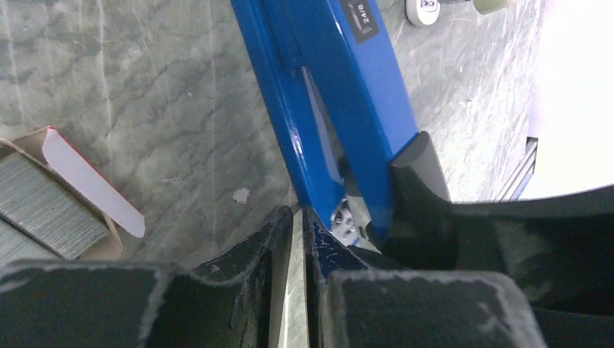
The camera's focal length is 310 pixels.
* **depth diff pixel (x=544, y=127) - the table @ (x=145, y=87):** 42.2 centimetres.
* **spatial distance pixel (x=572, y=128) to pixel (x=209, y=228):** 60.0 centimetres.
* **estimated 3D distance, pixel (x=435, y=43) to the staples @ (x=36, y=199):** 23.5 centimetres.
* **the opened red-edged box @ (x=87, y=185) depth:** 8.2 centimetres.
* **nearest pick (the staples @ (x=36, y=199), pixel (x=305, y=167)):** The staples @ (x=36, y=199).
* **pixel (x=572, y=128) range from camera:** 49.4 centimetres.
* **distance camera to pixel (x=575, y=288):** 10.8 centimetres.
* **measured depth of pixel (x=435, y=43):** 21.9 centimetres.
